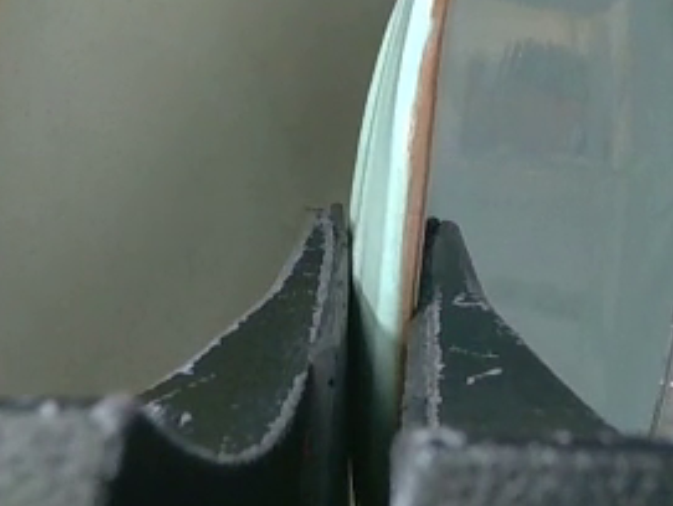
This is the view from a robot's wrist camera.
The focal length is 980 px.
Question: Estimate how far from the lens the surface at (x=8, y=291) is. I need it in m. Answer in JSON.
Answer: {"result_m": 0.145}

Question: Compared to the surface at (x=33, y=130), how much farther from the lens is the surface at (x=671, y=13), in m? Answer in JSON.
Answer: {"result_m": 0.088}

Question: Is the surface at (x=21, y=110) in excess of 0.1 m from the lens? Answer in JSON.
Answer: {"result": true}

